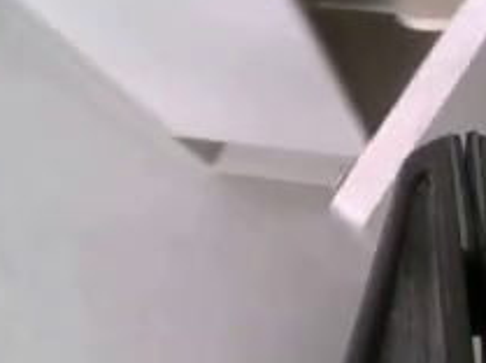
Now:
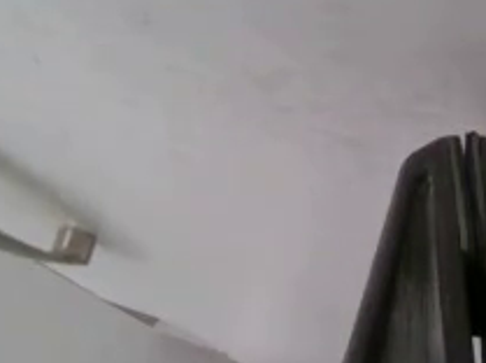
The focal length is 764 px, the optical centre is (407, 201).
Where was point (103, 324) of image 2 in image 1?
[172, 172]
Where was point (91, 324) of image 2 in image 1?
[162, 173]
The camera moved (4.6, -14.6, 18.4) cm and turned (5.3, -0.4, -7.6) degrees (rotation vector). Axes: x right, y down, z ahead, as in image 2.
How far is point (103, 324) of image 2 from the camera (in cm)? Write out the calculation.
In image 1: (172, 172)
Lens distortion: small
With the camera's turn undone = (172, 172) rotated by (-5.3, 0.4, 7.6) degrees = (179, 212)
Parallax in y = 212 − 324 = -112 px
Pixels from centre = 212 − 201 = 11 px
Depth = (focal length × move down − pixels from centre × move ahead) ÷ parallax = (764 × (-14.6) − 11 × 18.4) ÷ (-112) = (-11154.4 − 202.4) ÷ (-112) = -11356.8 ÷ (-112) = 101.4 cm
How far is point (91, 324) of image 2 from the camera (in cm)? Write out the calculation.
In image 1: (162, 173)
Lens distortion: small
With the camera's turn undone = (162, 173) rotated by (-5.3, 0.4, 7.6) degrees = (169, 212)
Parallax in y = 212 − 324 = -112 px
Pixels from centre = 212 − 201 = 11 px
Depth = (focal length × move down − pixels from centre × move ahead) ÷ parallax = (764 × (-14.6) − 11 × 18.4) ÷ (-112) = (-11154.4 − 202.4) ÷ (-112) = -11356.8 ÷ (-112) = 101.4 cm
